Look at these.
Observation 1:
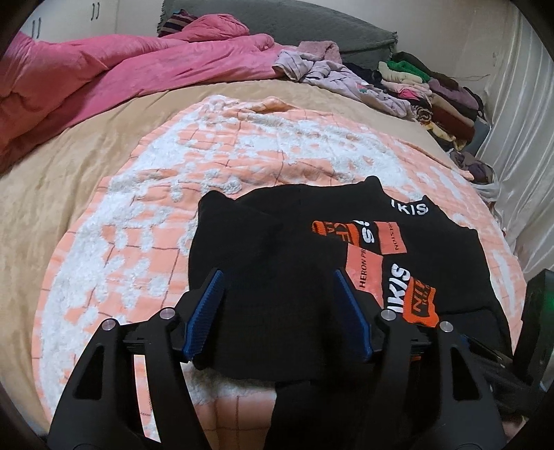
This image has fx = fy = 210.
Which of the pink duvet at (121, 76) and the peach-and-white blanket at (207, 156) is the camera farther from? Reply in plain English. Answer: Measured from the camera, the farther of the pink duvet at (121, 76) and the peach-and-white blanket at (207, 156) is the pink duvet.
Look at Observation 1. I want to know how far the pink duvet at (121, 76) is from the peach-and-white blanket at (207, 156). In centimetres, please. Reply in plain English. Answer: The vector from the pink duvet at (121, 76) to the peach-and-white blanket at (207, 156) has a length of 52.6cm.
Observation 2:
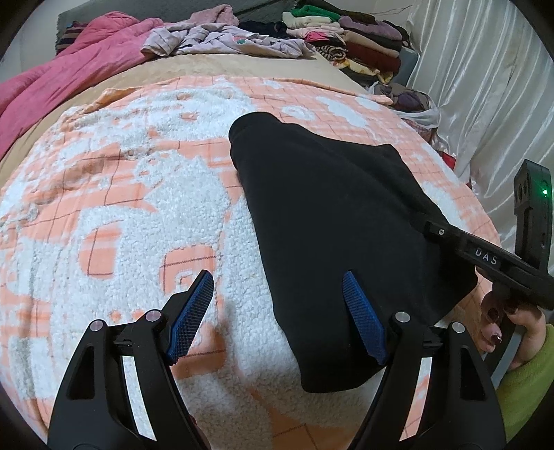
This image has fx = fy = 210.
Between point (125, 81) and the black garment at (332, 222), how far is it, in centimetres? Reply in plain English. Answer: Point (125, 81) lies at a distance from the black garment at (332, 222) of about 66.5cm.
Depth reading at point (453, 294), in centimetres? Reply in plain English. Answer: The z-distance from the camera to point (453, 294) is 14.5cm.
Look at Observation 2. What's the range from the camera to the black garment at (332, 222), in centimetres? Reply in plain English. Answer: The black garment at (332, 222) is at a depth of 14.9cm.
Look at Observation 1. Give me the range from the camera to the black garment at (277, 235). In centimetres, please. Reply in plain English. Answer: The distance between the lens and the black garment at (277, 235) is 17.7cm.
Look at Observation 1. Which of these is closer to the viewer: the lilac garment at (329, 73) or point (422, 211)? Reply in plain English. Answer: From the camera's viewpoint, the closer of the lilac garment at (329, 73) and point (422, 211) is point (422, 211).
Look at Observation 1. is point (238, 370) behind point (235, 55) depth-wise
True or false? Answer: false
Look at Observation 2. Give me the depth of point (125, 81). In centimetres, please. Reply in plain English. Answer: From the lens, point (125, 81) is about 39.4cm away.
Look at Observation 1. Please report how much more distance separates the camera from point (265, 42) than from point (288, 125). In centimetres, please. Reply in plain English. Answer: How much farther point (265, 42) is than point (288, 125) from the camera: 66.7cm.
